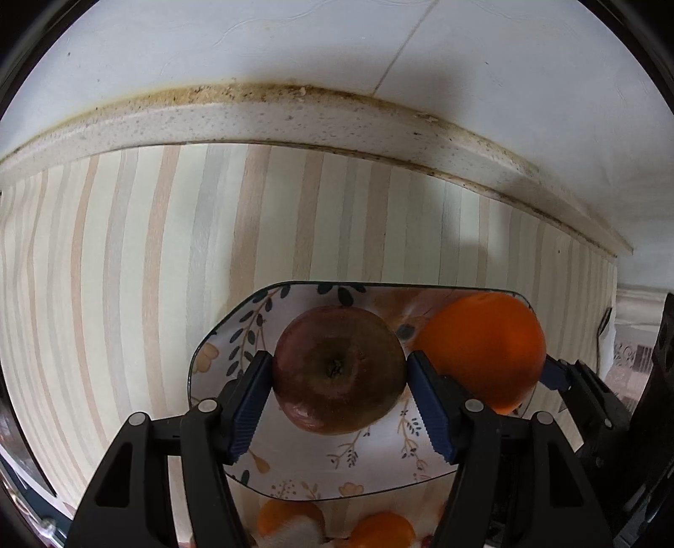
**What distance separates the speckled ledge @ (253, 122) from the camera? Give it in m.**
about 0.121 m

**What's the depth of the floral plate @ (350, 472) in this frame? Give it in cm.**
about 15.6 cm

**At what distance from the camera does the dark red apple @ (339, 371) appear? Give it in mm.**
about 96 mm

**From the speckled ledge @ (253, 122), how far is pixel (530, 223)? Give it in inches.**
about 9.8 in

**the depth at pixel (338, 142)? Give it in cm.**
about 14.5 cm

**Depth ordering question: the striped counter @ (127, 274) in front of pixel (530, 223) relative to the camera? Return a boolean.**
true

